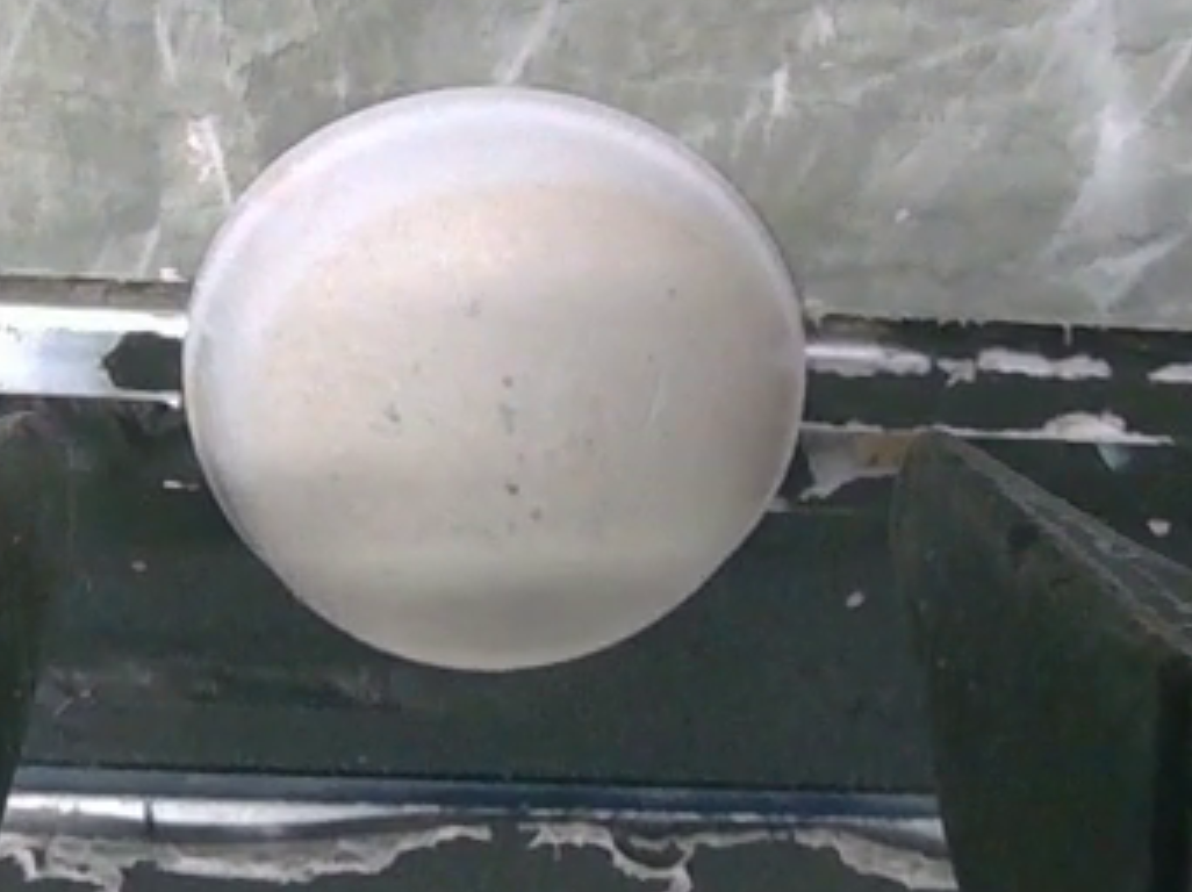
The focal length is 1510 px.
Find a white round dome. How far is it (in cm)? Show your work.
Pixel: (489, 304)
Edges: (283, 161), (702, 579)
Size in pixels = sqrt((702 - 283)^2 + (579 - 161)^2) = 592 px
Real size ≈ 5.9 cm
Distance from the camera = focal length * real size / size in pixels = 1510 * 5.9 / 592 = 15.0 cm
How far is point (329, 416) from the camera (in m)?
0.141
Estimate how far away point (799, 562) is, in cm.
17.1
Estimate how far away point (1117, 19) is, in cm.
14.9
